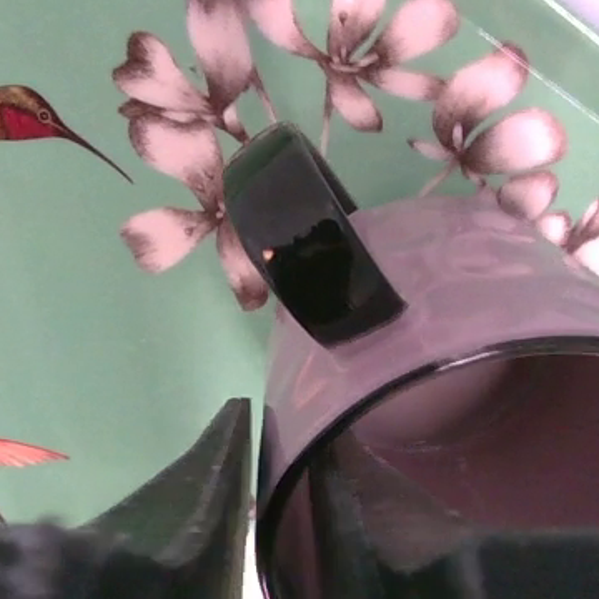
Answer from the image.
> Which border of the frame, right or left, lies furthest from the green floral tray at column 82, row 316?
right
> Is the pixel column number of the mug at column 448, row 350 lower than that of the image's centre column?
no
> Does the part of the green floral tray at column 82, row 316 fall inside the left half of the frame?
yes
